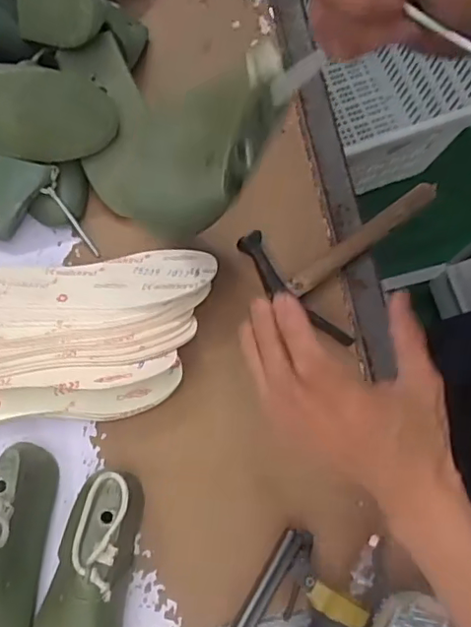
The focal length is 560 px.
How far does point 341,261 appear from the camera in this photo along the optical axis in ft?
2.030

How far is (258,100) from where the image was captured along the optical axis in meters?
0.330

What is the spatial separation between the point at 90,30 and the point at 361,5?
410mm

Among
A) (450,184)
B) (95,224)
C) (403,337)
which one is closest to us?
(403,337)

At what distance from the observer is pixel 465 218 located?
150.1cm

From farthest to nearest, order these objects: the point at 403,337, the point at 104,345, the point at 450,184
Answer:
the point at 450,184 > the point at 104,345 > the point at 403,337

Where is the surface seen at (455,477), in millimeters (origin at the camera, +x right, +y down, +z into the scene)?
(130, 99, 334)

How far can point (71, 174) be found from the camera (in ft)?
1.967

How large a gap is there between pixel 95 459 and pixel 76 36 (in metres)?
0.429

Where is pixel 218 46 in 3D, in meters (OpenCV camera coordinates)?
(-0.024, -0.333, 0.736)

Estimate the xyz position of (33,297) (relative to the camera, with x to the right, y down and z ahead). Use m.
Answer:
(-0.210, -0.015, 0.566)

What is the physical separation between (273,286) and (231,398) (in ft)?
0.420

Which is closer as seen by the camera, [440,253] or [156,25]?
[156,25]

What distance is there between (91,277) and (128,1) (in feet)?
1.214

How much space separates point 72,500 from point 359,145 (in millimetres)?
858

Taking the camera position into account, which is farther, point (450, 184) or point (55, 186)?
point (450, 184)

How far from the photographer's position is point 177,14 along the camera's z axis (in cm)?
73.4

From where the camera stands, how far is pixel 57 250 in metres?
0.622

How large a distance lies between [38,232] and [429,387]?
0.460 metres

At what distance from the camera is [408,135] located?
1116mm

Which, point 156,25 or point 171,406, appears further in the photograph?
point 156,25

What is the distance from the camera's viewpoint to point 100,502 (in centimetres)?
46.6

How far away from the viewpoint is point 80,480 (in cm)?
54.2
